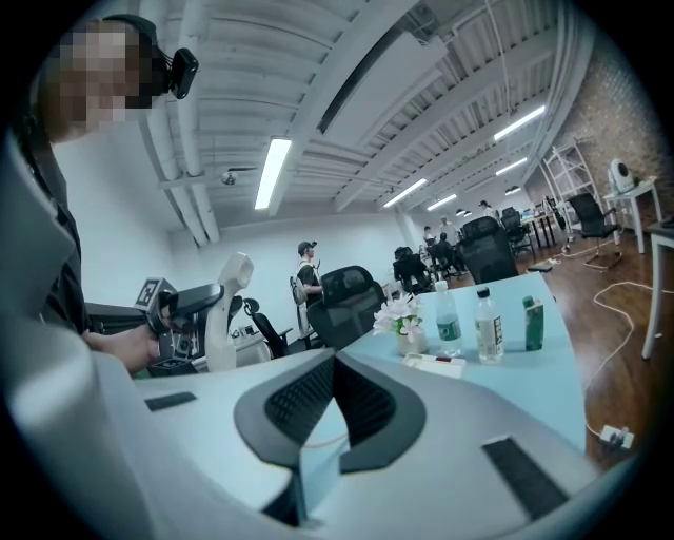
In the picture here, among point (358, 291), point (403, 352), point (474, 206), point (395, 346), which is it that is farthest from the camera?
point (474, 206)

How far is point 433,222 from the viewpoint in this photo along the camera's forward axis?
480.7 centimetres

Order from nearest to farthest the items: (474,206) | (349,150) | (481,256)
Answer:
(481,256)
(349,150)
(474,206)

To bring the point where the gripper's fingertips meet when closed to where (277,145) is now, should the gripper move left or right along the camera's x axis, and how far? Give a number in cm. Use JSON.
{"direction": "left", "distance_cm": 55.8}

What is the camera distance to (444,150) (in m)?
2.888

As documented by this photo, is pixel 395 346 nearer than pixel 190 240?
Yes

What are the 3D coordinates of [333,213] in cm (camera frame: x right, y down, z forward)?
(-9.8, -139.9, 392.2)

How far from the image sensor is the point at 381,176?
3.535m

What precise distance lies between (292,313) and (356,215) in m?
2.978

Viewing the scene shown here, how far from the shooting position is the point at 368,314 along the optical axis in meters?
0.890

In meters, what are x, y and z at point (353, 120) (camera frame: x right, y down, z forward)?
(0.188, -1.721, 1.455)

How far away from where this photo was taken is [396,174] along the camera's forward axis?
3604 millimetres

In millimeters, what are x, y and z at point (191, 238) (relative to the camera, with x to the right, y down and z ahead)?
(-2910, -591, 2487)

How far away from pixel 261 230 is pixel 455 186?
591.2 cm

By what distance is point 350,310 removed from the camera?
2.820 feet

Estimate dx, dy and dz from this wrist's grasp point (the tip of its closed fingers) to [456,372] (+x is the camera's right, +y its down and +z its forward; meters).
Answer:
(0.254, 0.163, 0.142)

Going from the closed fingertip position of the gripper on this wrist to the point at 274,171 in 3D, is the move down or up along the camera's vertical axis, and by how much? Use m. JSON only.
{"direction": "up", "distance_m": 1.155}

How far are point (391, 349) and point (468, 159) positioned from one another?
5565mm

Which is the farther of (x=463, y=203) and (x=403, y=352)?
(x=463, y=203)

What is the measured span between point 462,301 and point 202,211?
2933 millimetres

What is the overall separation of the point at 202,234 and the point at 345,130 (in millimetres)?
2828

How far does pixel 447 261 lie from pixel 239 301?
4371 mm

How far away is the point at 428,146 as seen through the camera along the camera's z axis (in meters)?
2.677

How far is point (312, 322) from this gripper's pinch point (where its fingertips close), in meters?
0.729

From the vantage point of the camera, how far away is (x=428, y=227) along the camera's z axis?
4.457 meters

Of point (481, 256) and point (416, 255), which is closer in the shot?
point (481, 256)

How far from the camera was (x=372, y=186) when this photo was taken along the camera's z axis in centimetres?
385.2
